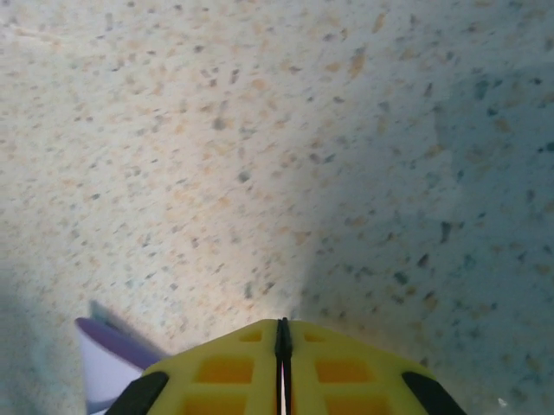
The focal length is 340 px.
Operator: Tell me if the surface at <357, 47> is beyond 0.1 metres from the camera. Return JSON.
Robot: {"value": false}
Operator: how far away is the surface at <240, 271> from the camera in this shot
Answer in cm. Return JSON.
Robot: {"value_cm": 10.8}
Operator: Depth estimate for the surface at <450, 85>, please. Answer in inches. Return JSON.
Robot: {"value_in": 2.7}
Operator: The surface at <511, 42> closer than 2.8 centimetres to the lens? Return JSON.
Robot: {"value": false}
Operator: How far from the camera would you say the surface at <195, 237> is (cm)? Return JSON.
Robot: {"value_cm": 11.5}
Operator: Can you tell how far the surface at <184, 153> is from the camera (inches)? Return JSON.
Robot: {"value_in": 4.3}
